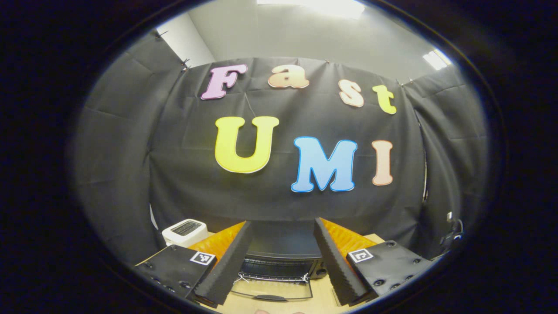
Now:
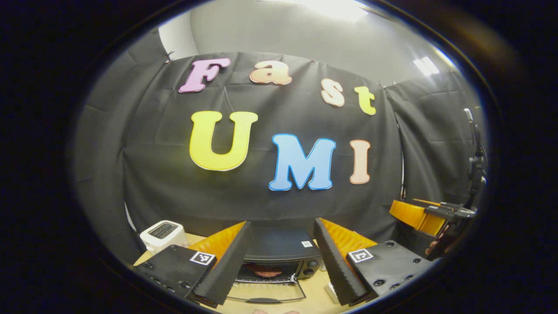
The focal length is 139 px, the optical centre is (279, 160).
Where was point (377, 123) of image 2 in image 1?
[398, 122]
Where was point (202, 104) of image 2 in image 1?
[224, 110]
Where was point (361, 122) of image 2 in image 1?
[382, 122]
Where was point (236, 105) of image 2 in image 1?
[258, 110]
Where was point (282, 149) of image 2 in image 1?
[304, 152]
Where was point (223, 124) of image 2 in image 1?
[246, 129]
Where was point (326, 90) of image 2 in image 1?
[344, 91]
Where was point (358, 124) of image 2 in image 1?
[379, 124]
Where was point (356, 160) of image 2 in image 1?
[378, 161]
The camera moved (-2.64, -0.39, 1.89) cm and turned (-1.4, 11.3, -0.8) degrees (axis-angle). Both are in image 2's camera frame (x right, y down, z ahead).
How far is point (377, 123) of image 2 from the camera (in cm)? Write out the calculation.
In image 1: (398, 122)
Lens distortion: too large to triangulate
Estimated depth ≈ 85.5 cm
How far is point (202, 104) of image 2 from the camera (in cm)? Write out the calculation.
In image 1: (224, 110)
Lens distortion: too large to triangulate
Estimated depth ≈ 62.7 cm
